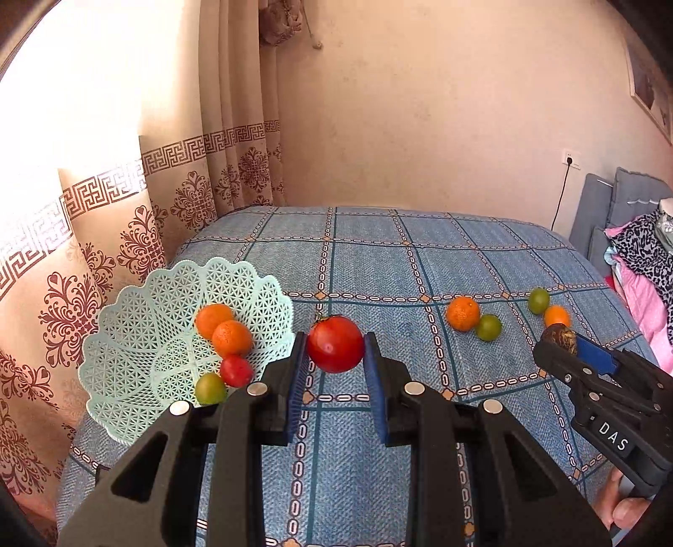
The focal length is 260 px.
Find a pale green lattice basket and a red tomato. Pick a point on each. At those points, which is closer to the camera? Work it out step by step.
Pale green lattice basket: pixel (126, 337), depth: about 20.6 cm
Red tomato: pixel (335, 344), depth: about 11.1 cm
Depths: 11.1 < 20.6
Closer: red tomato
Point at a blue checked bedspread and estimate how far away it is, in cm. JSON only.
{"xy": [420, 261], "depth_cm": 36.3}
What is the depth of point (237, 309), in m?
0.264
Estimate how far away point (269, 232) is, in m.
0.431
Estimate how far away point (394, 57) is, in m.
0.755
